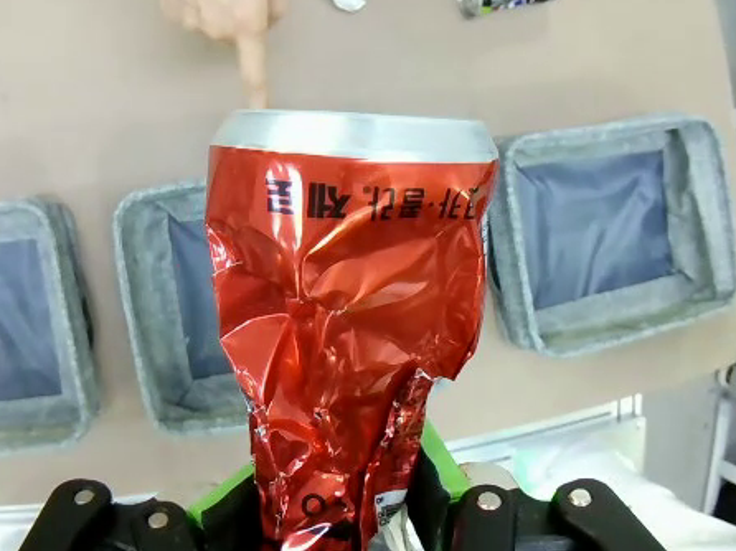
Q1. Is the gap between the camera and the crushed red can at (349,350) smaller than 0.05 metres?
A1. No.

Q2. distance from camera to the spot at (18,119)? (Unit: m)
A2. 0.5 metres.

Q3. I want to know how far the spot at (693,475) is from the camera. (Unit: m)
A3. 1.8 metres.

Q4. So how far away from us is the spot at (718,485) in this picture? (Unit: m)
A4. 1.8 metres.

